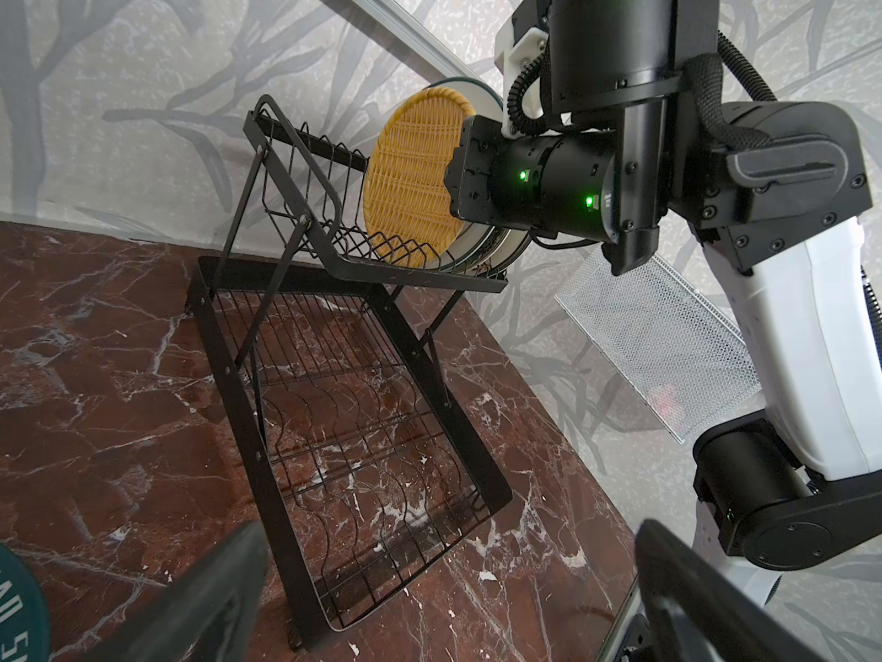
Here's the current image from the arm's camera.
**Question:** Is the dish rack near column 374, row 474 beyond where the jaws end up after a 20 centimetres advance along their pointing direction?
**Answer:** yes

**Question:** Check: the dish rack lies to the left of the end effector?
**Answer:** yes

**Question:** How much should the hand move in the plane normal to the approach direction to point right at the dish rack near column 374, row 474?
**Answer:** left 9.7 centimetres; down 27.9 centimetres

